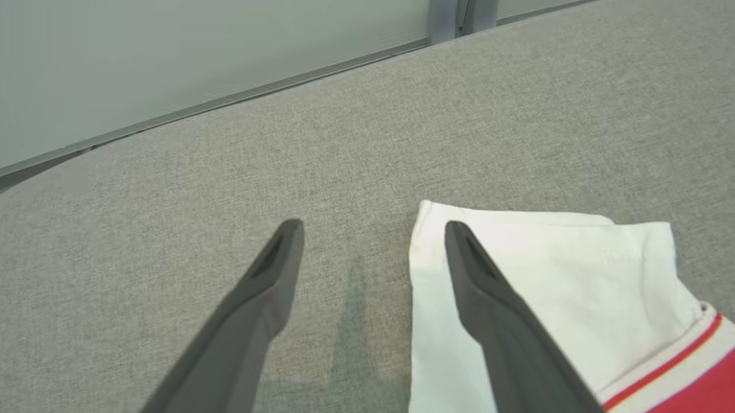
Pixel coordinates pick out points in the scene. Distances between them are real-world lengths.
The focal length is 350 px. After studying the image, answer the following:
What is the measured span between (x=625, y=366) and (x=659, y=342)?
1.9 centimetres

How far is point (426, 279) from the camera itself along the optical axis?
171 millimetres

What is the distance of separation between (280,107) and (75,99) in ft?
1.527

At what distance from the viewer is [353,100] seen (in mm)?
230

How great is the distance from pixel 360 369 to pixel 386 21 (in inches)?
19.65

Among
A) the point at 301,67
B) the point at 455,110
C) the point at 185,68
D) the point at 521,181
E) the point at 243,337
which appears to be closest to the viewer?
the point at 243,337

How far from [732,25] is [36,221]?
1.595 ft

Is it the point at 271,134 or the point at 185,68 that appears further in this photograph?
the point at 185,68

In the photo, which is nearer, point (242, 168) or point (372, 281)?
point (372, 281)

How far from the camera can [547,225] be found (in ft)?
0.580

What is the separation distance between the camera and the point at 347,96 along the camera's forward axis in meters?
0.232

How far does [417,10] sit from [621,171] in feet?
1.398

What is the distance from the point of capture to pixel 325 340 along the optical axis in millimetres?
176

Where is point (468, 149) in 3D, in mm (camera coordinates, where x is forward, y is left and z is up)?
(205, -59, 33)

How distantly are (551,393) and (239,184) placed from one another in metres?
0.194

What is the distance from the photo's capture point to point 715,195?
0.595ft

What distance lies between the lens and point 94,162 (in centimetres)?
24.1

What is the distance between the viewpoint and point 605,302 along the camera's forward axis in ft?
0.536

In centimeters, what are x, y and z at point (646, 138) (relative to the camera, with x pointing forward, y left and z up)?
(19.7, -15.8, 3.9)

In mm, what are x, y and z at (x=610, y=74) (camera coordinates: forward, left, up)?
(217, -152, 83)

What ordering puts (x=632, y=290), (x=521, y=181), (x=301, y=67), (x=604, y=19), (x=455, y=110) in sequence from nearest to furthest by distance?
(x=632, y=290) → (x=521, y=181) → (x=455, y=110) → (x=604, y=19) → (x=301, y=67)

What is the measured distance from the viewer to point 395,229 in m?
0.192
